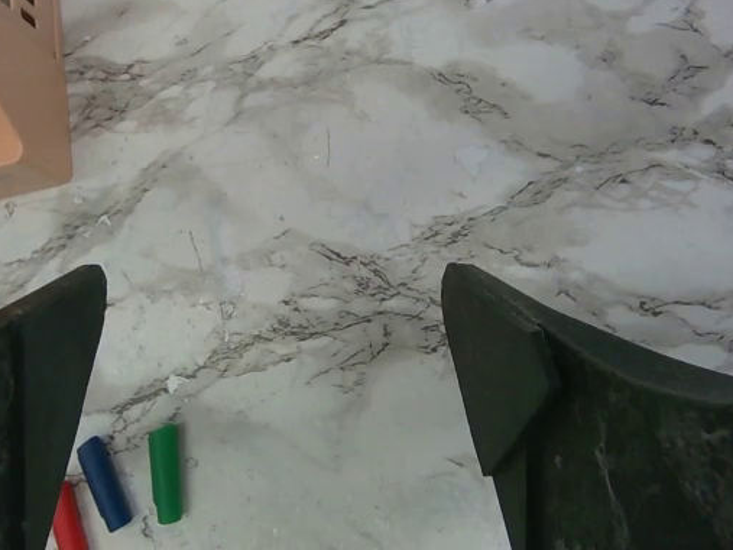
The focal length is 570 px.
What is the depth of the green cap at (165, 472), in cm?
24.7
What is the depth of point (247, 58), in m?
0.301
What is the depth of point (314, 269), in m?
0.272
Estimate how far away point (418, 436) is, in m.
0.249
